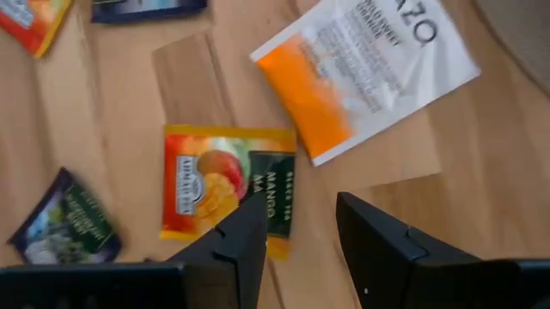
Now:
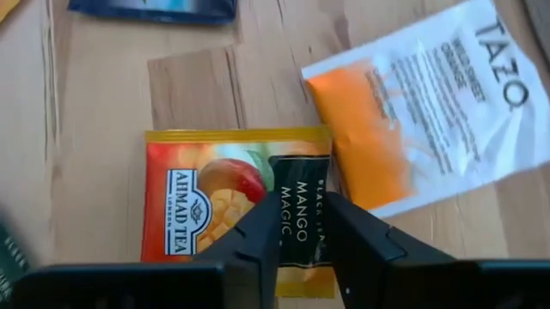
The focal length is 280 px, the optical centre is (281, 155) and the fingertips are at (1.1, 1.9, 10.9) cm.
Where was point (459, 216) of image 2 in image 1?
[394, 144]
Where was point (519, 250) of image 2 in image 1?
[449, 162]
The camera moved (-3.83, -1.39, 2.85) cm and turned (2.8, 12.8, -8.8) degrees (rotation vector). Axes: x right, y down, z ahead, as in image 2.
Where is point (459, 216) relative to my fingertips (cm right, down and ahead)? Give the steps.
Same point in image 1: (394, 144)
Lens distortion: small
With the camera's turn undone = (394, 144) rotated by (-2.8, -12.8, 8.8) degrees = (326, 170)
Disparity in x = 326 - 459 = -133 px
Pixels from centre = 326 - 281 = 45 px
Depth = (focal length * move right - pixels from centre * move ahead) / disparity = (280 * (-3.83) - 45 * 2.85) / (-133) = (-1072.4 - 128.25) / (-133) = -1200.65 / (-133) = 9.0 cm
Right of the camera = (x - centre x) * depth / focal length = (459 - 281) * 9.0 / 280 = 5.7 cm
Down from the camera = (y - centre y) * depth / focal length = (216 - 155) * 9.0 / 280 = 2.0 cm
Offset = (right, down, depth) - fingertips = (5.7, 2.0, 9.0) - (1.1, 1.9, 10.9) = (4.6, 0.1, -1.9) cm
Would the fingertips close on that exact spot? maybe
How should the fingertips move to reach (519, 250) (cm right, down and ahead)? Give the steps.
Same point in image 1: (449, 162)
Lens distortion: small
With the camera's turn undone = (449, 162) rotated by (-2.8, -12.8, 8.8) degrees = (370, 193)
Disparity in x = 370 - 519 = -149 px
Pixels from centre = 370 - 281 = 89 px
Depth = (focal length * move right - pixels from centre * move ahead) / disparity = (280 * (-3.83) - 89 * 2.85) / (-149) = (-1072.4 - 253.65) / (-149) = -1326.05 / (-149) = 8.9 cm
Right of the camera = (x - centre x) * depth / focal length = (519 - 281) * 8.9 / 280 = 7.6 cm
Down from the camera = (y - centre y) * depth / focal length = (250 - 155) * 8.9 / 280 = 3.0 cm
Offset = (right, down, depth) - fingertips = (7.6, 3.0, 8.9) - (1.1, 1.9, 10.9) = (6.5, 1.1, -2.0) cm
Would the fingertips close on that exact spot? no
